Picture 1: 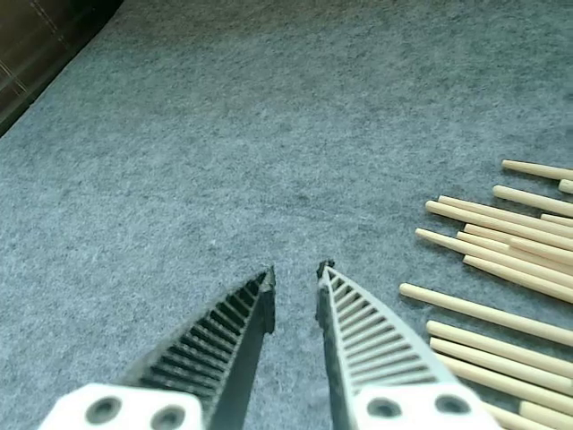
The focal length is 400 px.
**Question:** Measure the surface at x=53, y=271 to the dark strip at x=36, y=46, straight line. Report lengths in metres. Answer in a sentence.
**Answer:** It's about 0.344 meters.

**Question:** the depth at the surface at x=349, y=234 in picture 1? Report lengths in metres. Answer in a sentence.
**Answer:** It's about 0.217 meters away.

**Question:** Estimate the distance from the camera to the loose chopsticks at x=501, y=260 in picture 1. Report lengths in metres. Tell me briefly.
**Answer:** 0.178 meters from the camera.

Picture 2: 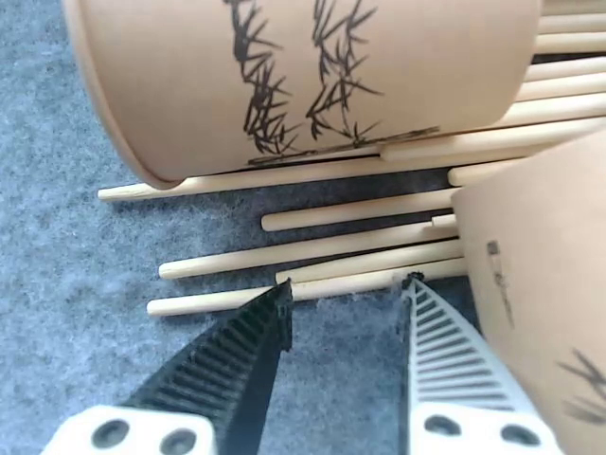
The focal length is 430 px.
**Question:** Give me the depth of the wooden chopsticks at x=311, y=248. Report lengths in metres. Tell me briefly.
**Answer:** 0.137 meters, roughly.

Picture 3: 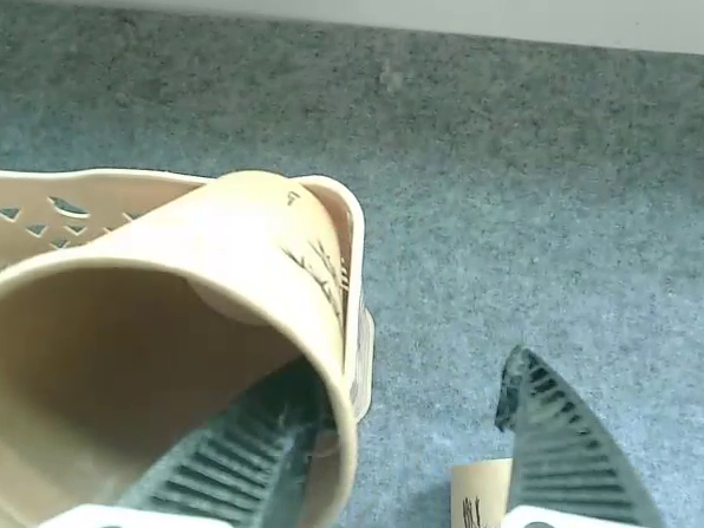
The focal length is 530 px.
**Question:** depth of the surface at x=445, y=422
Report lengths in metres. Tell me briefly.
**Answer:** 0.290 meters or so.

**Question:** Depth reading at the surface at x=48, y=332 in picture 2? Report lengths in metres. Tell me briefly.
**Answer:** Roughly 0.156 meters from the viewpoint.

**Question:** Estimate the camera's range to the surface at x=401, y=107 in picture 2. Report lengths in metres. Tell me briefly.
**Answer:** Maybe 0.093 meters.

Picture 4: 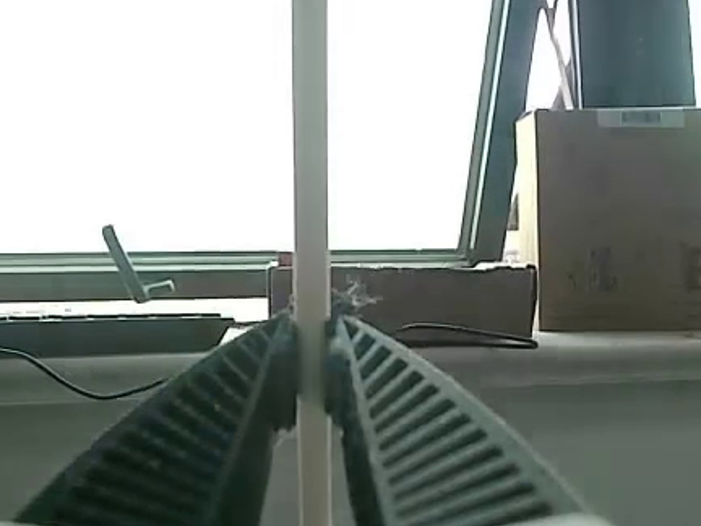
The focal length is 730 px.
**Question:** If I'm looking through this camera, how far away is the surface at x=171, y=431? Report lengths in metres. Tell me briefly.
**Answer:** Roughly 0.102 meters.

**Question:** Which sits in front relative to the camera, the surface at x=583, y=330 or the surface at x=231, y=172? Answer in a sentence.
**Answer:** The surface at x=583, y=330 is the nearer one.

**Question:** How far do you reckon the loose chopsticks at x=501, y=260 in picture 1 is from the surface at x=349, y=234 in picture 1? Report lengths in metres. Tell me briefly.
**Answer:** 0.073 meters or so.

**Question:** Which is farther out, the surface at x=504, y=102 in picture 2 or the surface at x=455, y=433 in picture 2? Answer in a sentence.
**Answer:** The surface at x=504, y=102 in picture 2 is further.

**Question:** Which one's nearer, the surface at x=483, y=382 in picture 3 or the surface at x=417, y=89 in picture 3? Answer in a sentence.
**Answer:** The surface at x=483, y=382 in picture 3 is closest.

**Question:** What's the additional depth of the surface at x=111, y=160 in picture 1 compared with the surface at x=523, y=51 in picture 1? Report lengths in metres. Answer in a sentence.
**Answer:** That's about 0.078 meters.

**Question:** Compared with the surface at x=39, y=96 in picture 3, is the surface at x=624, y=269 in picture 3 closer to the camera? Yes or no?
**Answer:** Yes.

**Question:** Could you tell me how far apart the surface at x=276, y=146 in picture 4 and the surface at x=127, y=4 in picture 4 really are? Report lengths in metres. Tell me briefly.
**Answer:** Roughly 0.228 meters.

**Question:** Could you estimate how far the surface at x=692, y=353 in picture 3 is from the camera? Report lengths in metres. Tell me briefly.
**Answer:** Approximately 0.292 meters.

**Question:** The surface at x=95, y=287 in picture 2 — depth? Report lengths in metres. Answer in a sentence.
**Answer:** The camera is 0.154 meters from the surface at x=95, y=287 in picture 2.

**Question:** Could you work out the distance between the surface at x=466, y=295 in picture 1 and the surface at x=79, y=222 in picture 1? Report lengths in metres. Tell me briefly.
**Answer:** Approximately 0.261 meters.

